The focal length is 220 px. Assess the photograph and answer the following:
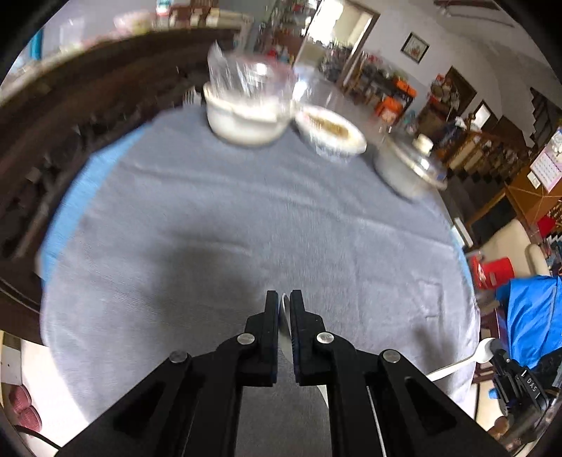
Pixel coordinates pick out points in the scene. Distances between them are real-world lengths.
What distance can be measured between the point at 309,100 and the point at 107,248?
9.566 feet

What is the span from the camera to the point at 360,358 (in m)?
0.070

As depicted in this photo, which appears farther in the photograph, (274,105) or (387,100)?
(387,100)

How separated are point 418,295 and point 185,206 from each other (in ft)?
1.288

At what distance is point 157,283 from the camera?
0.200 metres

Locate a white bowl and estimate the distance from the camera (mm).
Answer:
(242, 123), 313 mm

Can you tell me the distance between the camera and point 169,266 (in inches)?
8.42

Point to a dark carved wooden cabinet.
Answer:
(70,116)

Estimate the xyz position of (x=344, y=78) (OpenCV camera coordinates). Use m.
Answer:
(1.279, -3.284, 3.299)

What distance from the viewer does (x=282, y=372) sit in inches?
7.61

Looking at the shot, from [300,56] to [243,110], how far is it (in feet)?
15.492

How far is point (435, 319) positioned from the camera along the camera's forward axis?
0.294m

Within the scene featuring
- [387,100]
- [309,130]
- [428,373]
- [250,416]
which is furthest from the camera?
[387,100]

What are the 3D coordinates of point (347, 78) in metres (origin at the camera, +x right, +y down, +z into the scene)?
(1.336, -3.233, 3.230)

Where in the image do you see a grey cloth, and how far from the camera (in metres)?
[228,218], 0.271 metres

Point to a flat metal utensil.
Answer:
[286,330]

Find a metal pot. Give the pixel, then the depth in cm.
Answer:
[404, 168], 40.1 cm

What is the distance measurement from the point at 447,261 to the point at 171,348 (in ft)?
1.827

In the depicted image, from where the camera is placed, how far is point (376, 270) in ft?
1.004

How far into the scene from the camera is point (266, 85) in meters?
0.272

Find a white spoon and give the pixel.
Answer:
(472, 358)

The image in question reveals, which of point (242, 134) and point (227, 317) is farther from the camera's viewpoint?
point (242, 134)

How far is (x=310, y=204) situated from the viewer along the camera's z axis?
1.092 feet
